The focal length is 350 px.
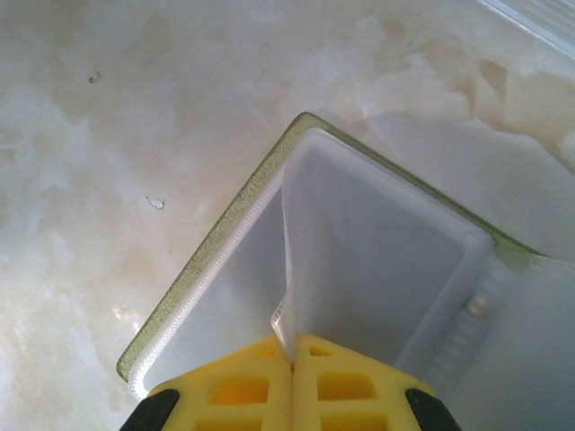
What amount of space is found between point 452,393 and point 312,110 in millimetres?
99

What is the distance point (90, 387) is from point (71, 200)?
6.5 cm

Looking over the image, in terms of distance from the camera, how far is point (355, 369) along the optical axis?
0.233 feet

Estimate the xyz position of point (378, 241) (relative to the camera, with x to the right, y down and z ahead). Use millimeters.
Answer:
(28, 7, 110)

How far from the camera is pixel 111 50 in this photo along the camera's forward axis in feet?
0.444

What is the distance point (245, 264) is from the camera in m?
0.115

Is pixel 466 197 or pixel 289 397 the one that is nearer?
pixel 289 397

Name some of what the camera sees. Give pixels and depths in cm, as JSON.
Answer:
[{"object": "pale thin sheet", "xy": [359, 243], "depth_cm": 11.0}]

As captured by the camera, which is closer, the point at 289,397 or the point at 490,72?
the point at 289,397

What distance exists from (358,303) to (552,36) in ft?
0.353

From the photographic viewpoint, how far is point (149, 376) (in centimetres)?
11.3

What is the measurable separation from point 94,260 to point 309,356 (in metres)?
0.086

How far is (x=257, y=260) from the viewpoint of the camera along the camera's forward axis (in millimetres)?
115

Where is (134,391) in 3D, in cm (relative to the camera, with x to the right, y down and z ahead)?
(-4.9, 5.5, 11.3)

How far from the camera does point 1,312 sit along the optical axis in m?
0.123

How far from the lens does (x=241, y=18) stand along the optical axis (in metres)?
0.130

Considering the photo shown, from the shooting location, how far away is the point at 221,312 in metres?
0.114

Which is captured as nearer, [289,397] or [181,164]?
[289,397]
